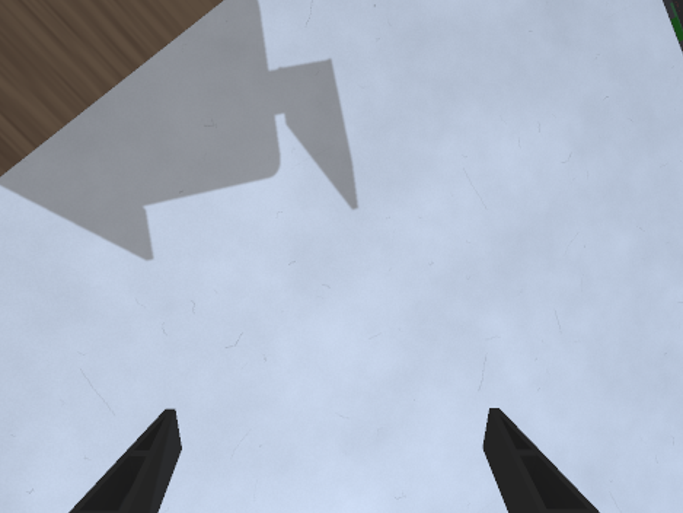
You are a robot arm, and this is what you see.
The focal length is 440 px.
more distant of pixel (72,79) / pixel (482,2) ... Pixel (482,2).
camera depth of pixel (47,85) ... 17 cm.
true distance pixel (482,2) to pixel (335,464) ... 25 cm.
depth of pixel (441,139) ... 22 cm.
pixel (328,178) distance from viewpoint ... 21 cm.
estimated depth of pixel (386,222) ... 22 cm.
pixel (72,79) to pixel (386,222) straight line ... 15 cm.
